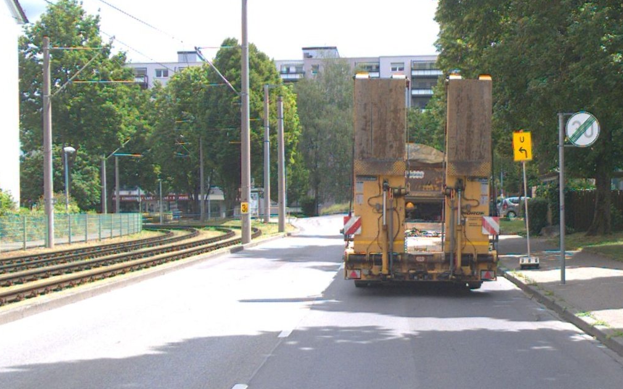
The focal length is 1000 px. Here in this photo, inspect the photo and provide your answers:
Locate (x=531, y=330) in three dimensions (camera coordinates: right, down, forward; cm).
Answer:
(268, 159, 1199)

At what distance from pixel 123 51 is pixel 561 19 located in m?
50.6

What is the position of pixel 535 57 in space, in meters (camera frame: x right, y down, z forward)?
(5.52, -3.23, 24.17)

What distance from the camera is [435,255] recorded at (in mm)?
15993

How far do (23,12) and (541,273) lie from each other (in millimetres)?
46726

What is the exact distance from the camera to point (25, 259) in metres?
31.2

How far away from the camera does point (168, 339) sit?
11548 millimetres

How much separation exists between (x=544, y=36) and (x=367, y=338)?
14.5 m

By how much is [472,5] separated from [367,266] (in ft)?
59.8

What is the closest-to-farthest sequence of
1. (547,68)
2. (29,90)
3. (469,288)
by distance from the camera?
(469,288)
(547,68)
(29,90)

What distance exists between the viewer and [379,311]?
14.5 metres

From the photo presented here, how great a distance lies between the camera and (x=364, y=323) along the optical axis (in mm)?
12742

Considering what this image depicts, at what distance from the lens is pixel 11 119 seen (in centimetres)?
5882

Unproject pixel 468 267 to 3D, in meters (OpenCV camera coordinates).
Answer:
(2.54, 1.13, 16.02)

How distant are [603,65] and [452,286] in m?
7.18

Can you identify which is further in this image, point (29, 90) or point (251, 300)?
point (29, 90)

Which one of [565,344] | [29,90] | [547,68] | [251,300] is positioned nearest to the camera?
[565,344]

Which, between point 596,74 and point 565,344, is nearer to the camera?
point 565,344

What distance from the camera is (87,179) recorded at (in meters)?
76.9

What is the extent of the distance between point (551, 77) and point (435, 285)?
7623 mm

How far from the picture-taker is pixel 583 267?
2127 centimetres

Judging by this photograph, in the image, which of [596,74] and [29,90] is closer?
[596,74]

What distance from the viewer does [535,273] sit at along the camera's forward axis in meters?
20.2
